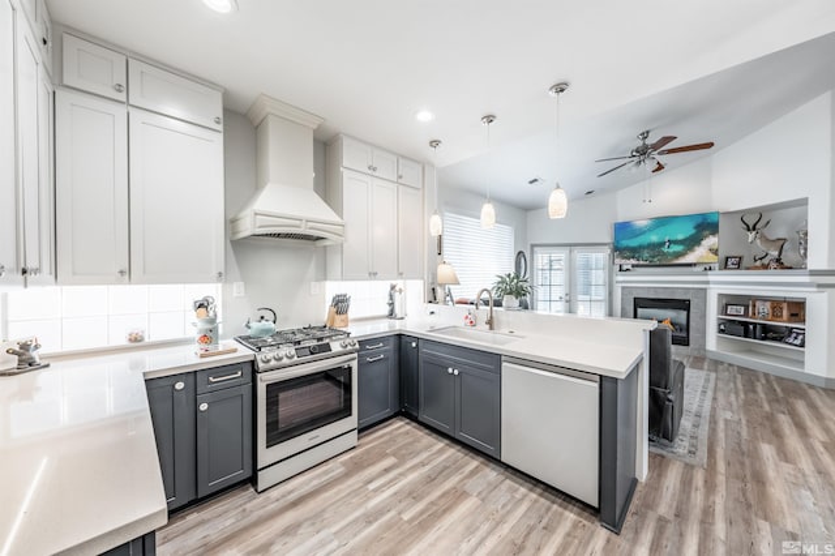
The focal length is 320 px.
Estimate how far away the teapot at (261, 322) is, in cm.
247.1
